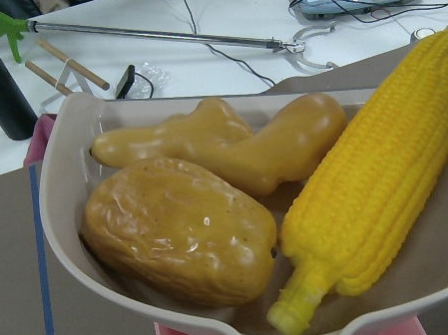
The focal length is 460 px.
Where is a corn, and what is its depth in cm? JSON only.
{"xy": [346, 225], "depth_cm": 18.0}
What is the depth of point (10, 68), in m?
1.119
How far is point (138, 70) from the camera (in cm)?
106.3
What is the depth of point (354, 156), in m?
0.190
